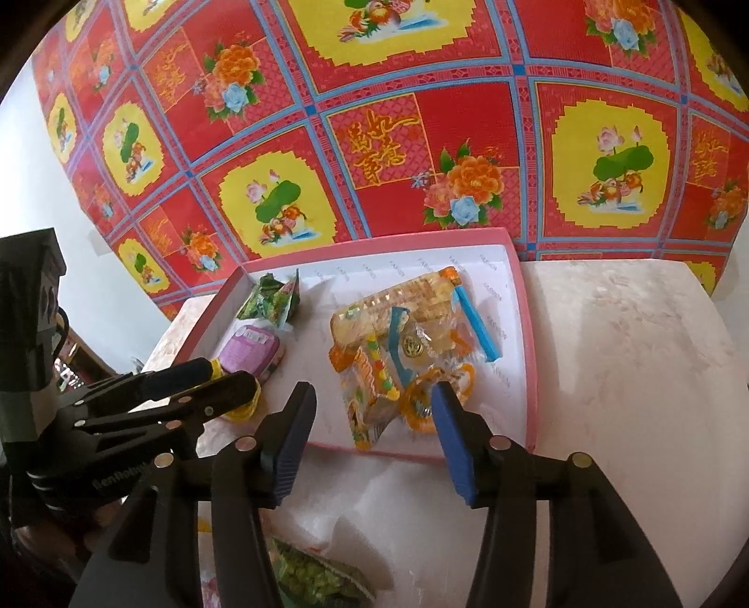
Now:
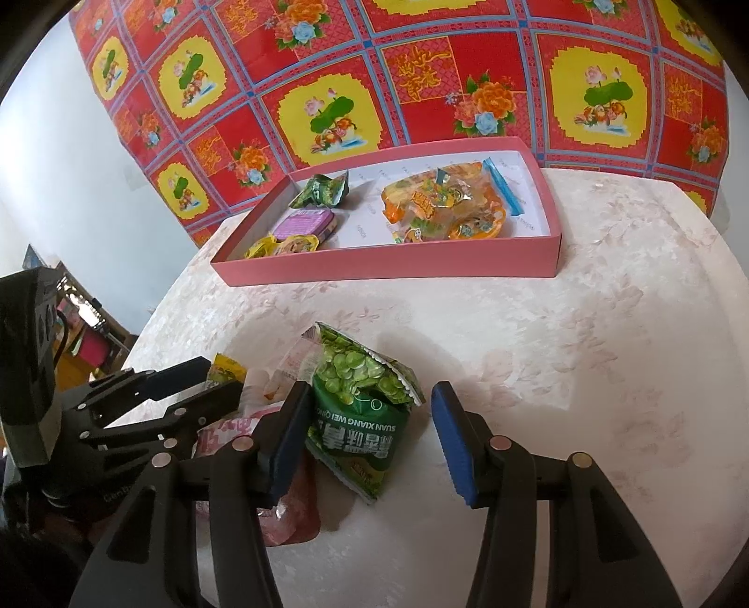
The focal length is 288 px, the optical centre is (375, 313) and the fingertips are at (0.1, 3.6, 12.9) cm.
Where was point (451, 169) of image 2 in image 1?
[416, 286]
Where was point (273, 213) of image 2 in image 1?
[225, 316]
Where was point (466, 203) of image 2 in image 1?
[427, 355]
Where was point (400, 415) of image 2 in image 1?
out of view
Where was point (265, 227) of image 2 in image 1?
[217, 334]
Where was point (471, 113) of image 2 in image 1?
[446, 199]
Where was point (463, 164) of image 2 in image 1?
[432, 276]
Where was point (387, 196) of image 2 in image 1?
[335, 331]
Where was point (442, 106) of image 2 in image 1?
[408, 190]
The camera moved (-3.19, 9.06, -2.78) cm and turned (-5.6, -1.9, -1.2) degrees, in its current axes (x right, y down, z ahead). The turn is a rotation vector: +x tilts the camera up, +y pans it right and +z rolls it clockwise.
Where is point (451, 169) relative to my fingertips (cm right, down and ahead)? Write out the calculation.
In image 1: (416, 286)
Lens distortion: too large to triangulate
Estimated depth: about 22.6 cm
Right of the camera: about 6.7 cm
Down from the camera: about -12.8 cm
From the fingertips = (right, down, depth) - fingertips = (6.7, -12.8, 22.6) - (0.1, 3.6, 12.9) = (6.6, -16.4, 9.7) cm
Between the fingers? no
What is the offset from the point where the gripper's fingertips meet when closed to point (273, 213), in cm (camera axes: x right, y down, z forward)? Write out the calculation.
In image 1: (225, 316)
Lens distortion: too large to triangulate
Estimated depth: about 31.3 cm
Right of the camera: about -12.1 cm
Down from the camera: about -11.9 cm
From the fingertips = (right, down, depth) - fingertips = (-12.1, -11.9, 31.3) - (0.1, 3.6, 12.9) = (-12.2, -15.5, 18.4) cm
Between the fingers? no
